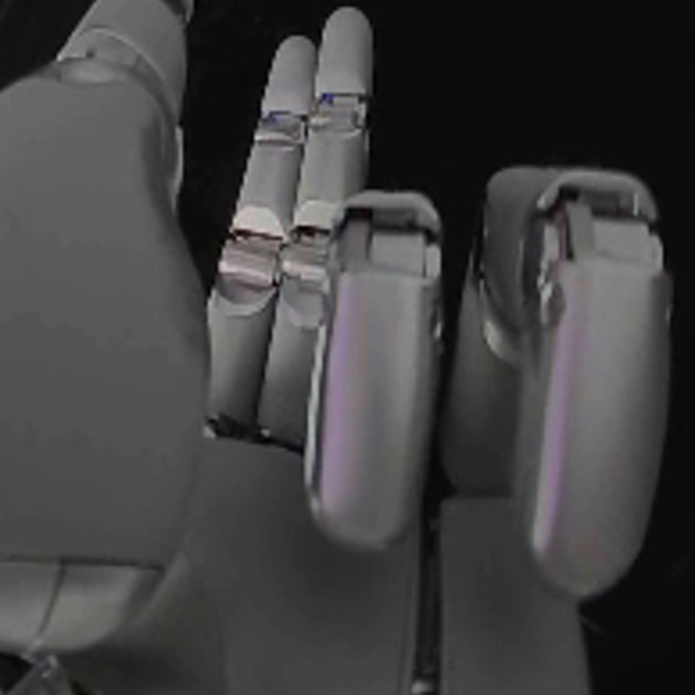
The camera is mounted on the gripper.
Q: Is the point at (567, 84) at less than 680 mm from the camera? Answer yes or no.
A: yes
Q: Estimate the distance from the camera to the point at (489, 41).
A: 393 mm
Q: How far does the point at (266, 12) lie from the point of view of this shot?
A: 489 mm
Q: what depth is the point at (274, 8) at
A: 483 mm
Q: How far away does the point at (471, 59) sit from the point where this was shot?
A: 404 mm
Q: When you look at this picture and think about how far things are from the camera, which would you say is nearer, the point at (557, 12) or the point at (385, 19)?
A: the point at (557, 12)
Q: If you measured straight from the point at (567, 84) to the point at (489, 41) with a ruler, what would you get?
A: 76 mm
